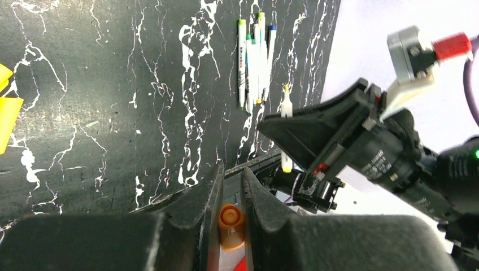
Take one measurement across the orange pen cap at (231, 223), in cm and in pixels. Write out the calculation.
Real size ≈ 2.2 cm
Opposite edges: (231, 204), (231, 250)
Size in the image = 250 - 204 = 46 px
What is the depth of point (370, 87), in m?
0.235
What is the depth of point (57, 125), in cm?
20.1
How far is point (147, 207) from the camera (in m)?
0.303
